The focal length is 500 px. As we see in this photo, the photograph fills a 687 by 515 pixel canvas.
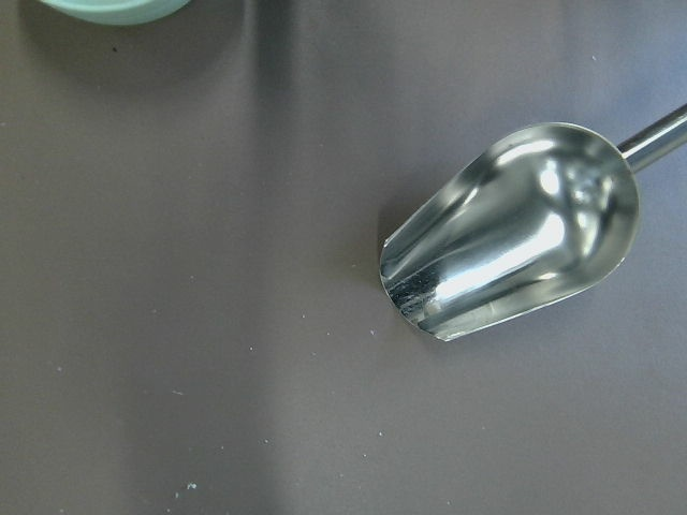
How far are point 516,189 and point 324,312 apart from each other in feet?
0.444

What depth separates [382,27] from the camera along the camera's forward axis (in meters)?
0.312

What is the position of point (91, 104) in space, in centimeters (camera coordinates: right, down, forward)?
(-15.4, -9.2, 30.2)

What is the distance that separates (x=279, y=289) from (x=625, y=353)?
22.4cm

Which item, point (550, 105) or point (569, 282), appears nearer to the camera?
point (569, 282)

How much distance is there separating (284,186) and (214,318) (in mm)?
92

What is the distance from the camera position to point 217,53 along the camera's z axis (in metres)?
0.307

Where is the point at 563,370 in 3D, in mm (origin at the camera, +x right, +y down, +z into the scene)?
(138, 73, 315)

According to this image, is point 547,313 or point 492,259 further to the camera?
point 547,313

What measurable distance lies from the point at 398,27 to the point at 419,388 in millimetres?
228

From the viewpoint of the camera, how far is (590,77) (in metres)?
0.318

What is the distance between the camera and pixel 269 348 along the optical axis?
306 mm

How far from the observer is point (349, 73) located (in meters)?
0.310

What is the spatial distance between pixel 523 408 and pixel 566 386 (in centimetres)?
3.1

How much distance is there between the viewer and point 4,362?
0.297m

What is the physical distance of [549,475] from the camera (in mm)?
314

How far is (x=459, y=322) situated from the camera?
29.7 cm

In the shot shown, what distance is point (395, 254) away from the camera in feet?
0.973

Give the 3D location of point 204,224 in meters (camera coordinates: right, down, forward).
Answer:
(-0.086, -0.019, 0.305)

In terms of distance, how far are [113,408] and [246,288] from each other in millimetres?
108
